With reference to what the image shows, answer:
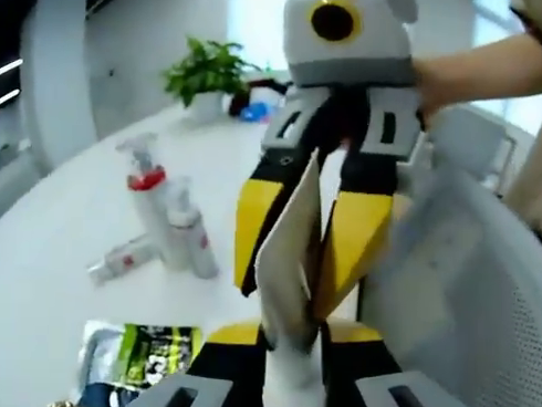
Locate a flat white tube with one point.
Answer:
(290, 247)

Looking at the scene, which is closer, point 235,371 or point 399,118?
point 235,371

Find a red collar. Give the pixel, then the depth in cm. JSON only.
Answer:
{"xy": [145, 184], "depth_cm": 21.0}

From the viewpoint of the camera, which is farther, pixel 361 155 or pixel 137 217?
pixel 137 217

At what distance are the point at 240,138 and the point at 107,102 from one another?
114.09 inches

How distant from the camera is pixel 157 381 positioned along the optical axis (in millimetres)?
153

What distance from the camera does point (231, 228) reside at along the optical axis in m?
0.344

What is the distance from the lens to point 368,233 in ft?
0.253

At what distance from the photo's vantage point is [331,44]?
0.106m

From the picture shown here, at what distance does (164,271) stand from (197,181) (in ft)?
0.784

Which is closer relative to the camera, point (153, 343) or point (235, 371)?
point (235, 371)

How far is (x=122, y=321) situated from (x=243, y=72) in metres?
0.980

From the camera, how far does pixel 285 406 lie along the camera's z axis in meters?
0.142

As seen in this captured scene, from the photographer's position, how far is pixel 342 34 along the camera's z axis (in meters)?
0.099

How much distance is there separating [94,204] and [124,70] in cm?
271.5

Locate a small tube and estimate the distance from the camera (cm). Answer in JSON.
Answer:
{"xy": [123, 259], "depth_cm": 26.4}

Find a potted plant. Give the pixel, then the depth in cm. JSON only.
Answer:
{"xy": [206, 66], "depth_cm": 79.2}

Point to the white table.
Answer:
(42, 280)

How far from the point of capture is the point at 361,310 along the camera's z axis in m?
0.220

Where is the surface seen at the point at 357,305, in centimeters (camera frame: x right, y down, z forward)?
(9.3, 11.0, 22.4)

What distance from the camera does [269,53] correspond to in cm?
184.6

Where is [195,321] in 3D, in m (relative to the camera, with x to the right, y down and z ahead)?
(-0.082, 0.123, 0.217)

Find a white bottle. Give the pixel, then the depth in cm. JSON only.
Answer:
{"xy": [191, 237], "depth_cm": 22.5}
